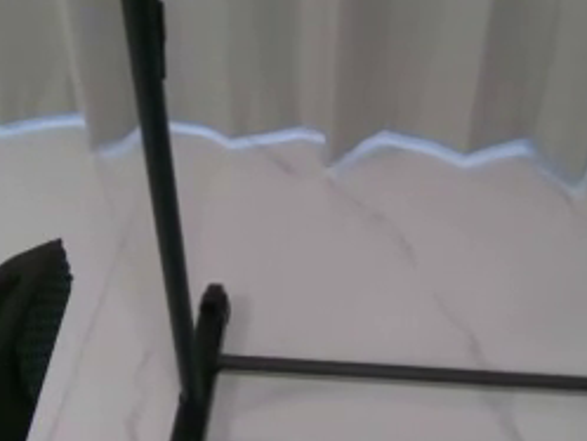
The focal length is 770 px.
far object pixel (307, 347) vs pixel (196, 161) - pixel (196, 161)
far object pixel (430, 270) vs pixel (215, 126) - pixel (215, 126)
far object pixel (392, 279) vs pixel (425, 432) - pixel (392, 279)
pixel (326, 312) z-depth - 1.069 metres
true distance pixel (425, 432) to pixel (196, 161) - 0.657 metres
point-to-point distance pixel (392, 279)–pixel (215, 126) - 0.466 metres
